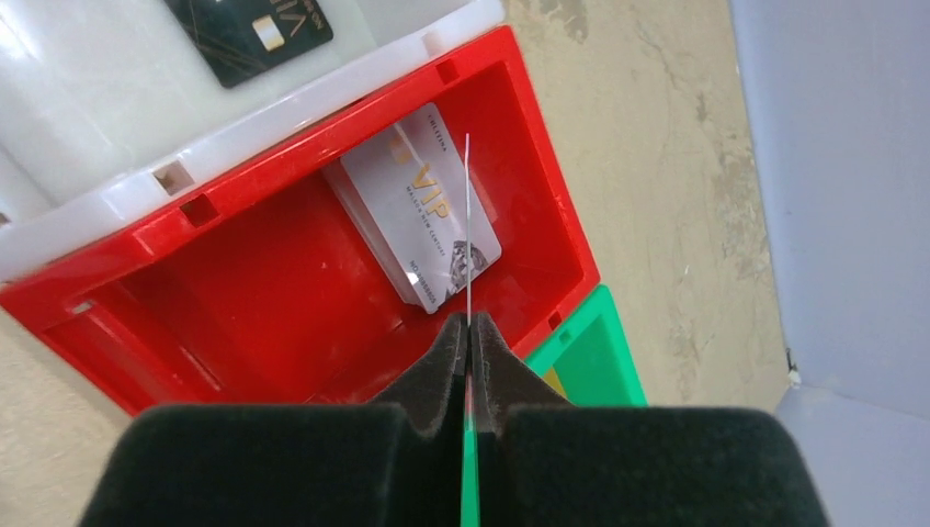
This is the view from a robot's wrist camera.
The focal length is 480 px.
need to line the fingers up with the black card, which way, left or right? left
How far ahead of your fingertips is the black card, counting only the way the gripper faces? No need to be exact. around 111 mm
